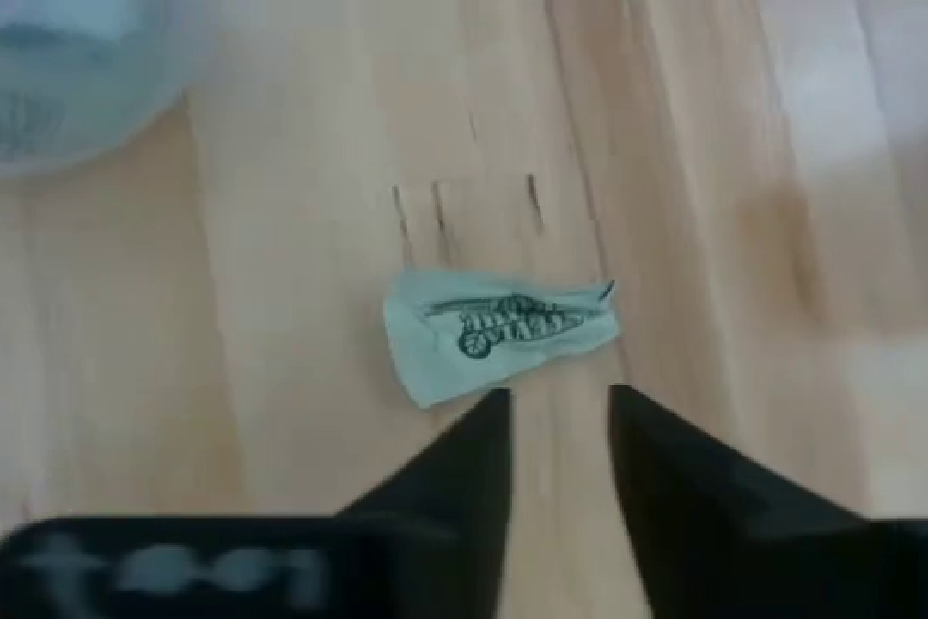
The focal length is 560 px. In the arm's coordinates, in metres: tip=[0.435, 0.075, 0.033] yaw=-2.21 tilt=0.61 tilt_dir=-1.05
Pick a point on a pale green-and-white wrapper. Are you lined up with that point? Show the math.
Pale green-and-white wrapper: pixel (480, 325)
Spot straight below the gripper: (522, 417)
Offset right in the image: about -0.013 m
Offset up in the image: about 0.022 m
Image right, in the arm's axes = (cos(yaw), sin(yaw)) = (cos(-2.21), sin(-2.21)) = (-0.597, -0.803)
Image up, in the arm's axes = (-sin(yaw), cos(yaw)) = (0.803, -0.597)
Move = offset right * image right + offset up * image up = -0.013 * (-0.597, -0.803) + 0.022 * (0.803, -0.597) = (0.025, -0.003) m
Goal = tip + move = (0.435, 0.075) + (0.025, -0.003) = (0.460, 0.072) m
Length of the move = sqrt(0.025^2 + (-0.003)^2) = 0.025 m
Lined up (within 0.02 m)? 0.025 >= 0.02, so no
